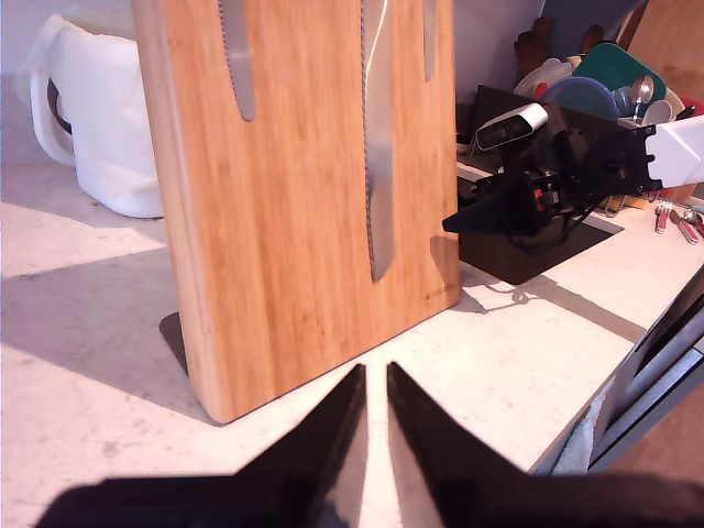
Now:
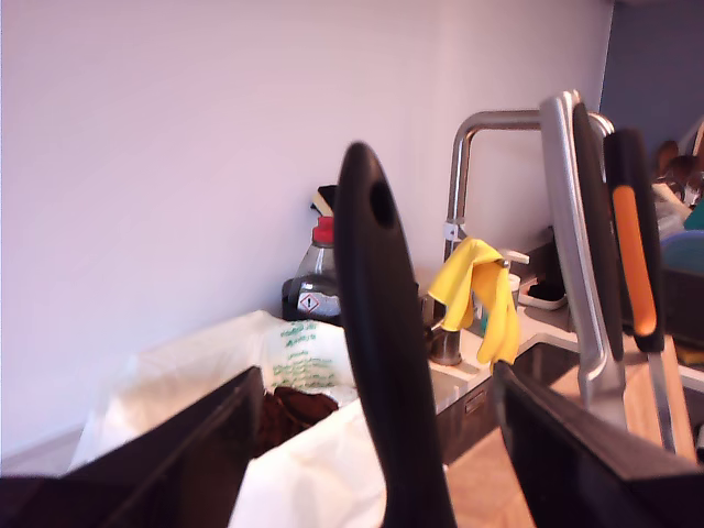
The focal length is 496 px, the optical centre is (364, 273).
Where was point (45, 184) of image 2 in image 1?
out of view
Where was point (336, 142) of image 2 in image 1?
out of view
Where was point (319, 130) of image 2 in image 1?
out of view
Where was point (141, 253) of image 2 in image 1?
out of view
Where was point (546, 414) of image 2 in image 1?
on the gripper
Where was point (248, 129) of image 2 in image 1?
out of view
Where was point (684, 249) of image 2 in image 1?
[568, 92]
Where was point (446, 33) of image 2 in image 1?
out of view
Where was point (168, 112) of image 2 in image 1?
out of view
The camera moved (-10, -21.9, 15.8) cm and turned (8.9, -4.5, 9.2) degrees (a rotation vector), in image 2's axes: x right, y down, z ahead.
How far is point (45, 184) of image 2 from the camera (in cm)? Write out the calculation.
Match in image 1: out of view, so can't triangulate
Depth ≈ 41.6 cm
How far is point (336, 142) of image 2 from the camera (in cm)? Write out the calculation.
Match in image 1: out of view, so can't triangulate
Depth ≈ 63.8 cm
